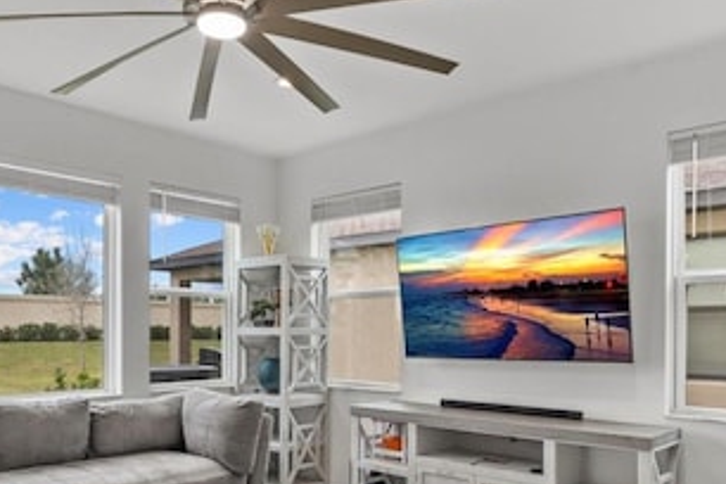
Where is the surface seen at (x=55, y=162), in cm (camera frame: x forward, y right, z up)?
(396, -191, 48)

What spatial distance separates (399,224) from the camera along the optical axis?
185 inches

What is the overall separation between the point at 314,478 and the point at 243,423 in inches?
52.1

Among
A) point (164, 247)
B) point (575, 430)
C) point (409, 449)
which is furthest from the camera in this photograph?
point (164, 247)

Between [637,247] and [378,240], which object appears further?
[378,240]

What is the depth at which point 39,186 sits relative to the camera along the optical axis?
392 cm

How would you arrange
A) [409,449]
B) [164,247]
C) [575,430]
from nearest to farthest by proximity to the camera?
[575,430] → [409,449] → [164,247]

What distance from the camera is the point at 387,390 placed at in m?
4.60

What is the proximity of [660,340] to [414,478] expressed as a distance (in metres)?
1.51

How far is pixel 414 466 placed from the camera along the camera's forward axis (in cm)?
379

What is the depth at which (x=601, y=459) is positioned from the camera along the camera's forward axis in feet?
11.8

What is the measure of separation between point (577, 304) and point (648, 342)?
40 cm

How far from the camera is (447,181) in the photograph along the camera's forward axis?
4.46m

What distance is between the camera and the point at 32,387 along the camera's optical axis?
3.78m

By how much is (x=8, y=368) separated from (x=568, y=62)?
11.8ft

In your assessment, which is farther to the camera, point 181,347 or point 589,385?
point 181,347

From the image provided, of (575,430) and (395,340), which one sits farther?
(395,340)

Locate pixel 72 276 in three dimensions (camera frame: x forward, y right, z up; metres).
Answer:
(4.08, -1.90, -0.23)

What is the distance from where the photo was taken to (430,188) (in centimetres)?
453

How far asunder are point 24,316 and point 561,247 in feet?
10.5

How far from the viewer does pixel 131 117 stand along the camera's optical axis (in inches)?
170

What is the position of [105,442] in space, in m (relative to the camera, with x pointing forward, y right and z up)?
(3.52, -1.50, -1.16)

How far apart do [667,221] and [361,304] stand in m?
2.07
